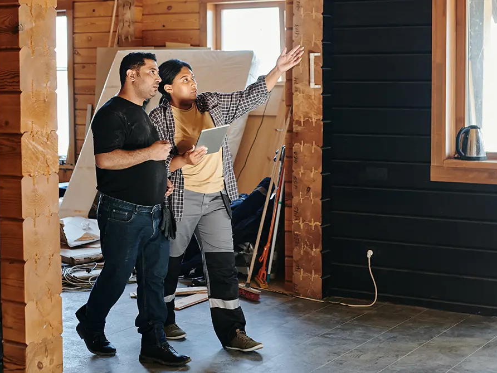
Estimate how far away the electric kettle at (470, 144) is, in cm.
500.4
